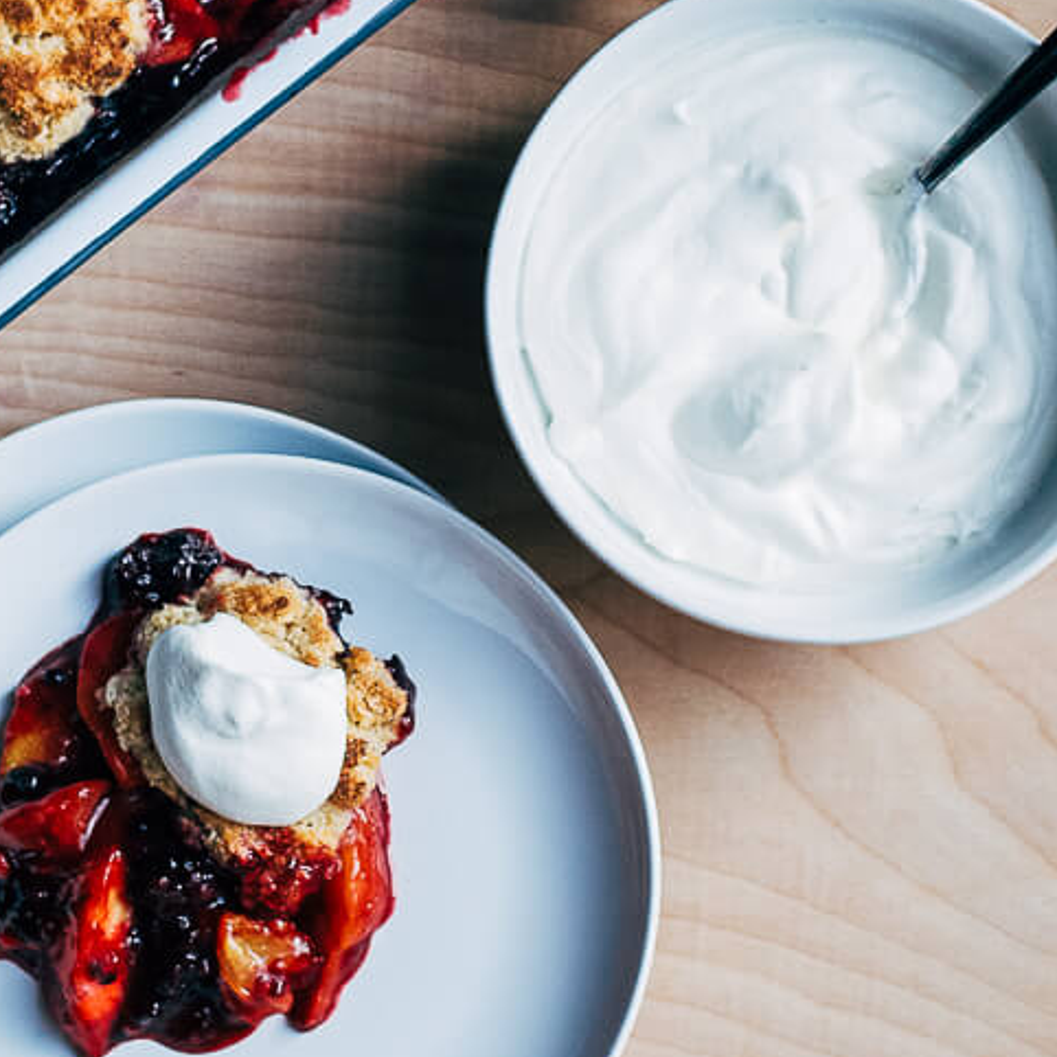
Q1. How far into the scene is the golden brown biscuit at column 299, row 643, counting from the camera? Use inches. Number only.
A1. 27.1

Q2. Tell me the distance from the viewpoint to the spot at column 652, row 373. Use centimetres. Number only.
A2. 68.2

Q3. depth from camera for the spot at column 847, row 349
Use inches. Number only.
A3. 26.7

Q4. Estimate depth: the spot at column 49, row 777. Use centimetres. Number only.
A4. 69.7

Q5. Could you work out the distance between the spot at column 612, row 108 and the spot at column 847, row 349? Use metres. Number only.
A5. 0.082

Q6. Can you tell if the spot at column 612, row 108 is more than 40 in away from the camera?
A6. no

